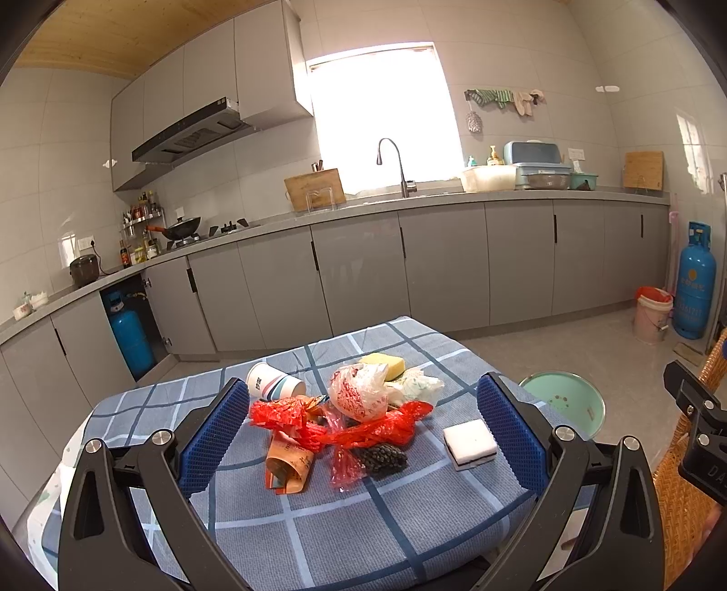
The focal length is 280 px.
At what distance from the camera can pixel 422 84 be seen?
1474 millimetres

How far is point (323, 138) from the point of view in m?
1.67

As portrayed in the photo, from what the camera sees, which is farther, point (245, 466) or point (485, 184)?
point (485, 184)

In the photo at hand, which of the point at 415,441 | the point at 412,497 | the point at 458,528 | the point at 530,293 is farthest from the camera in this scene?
the point at 530,293

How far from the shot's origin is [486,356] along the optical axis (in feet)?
4.22

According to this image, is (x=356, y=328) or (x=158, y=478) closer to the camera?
(x=158, y=478)

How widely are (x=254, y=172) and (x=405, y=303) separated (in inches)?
55.75

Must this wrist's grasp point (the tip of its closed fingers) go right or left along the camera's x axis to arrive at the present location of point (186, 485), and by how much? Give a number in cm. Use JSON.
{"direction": "left", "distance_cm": 5.1}

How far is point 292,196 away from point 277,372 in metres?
1.50

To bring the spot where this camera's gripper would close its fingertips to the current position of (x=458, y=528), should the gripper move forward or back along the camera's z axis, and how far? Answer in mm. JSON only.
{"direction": "forward", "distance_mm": 70}

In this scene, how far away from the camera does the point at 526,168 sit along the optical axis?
1.26 m

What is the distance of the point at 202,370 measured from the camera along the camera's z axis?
5.282ft

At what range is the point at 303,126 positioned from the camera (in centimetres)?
164.5

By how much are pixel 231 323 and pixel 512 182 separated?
68.57 inches

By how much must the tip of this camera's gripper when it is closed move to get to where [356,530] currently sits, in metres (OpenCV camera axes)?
(-0.004, 0.211, 0.092)

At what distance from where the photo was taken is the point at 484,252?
1.27 m

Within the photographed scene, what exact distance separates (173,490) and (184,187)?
2483 millimetres

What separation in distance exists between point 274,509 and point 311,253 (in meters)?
1.22

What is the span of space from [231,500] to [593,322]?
187.8cm

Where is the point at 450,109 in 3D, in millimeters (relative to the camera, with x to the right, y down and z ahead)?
(606, -1270, 1513)

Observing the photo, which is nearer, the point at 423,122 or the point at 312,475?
the point at 312,475

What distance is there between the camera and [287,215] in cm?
183.1

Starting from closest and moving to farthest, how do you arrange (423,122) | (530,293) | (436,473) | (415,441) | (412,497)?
(412,497)
(436,473)
(415,441)
(530,293)
(423,122)

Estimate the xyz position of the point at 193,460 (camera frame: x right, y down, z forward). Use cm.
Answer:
(-5.2, 5.0, 6.5)

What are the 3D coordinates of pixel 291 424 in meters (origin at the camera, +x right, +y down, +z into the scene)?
(-0.085, 0.156, 0.315)

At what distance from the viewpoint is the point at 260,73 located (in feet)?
4.00

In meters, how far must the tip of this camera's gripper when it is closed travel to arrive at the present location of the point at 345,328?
1.37
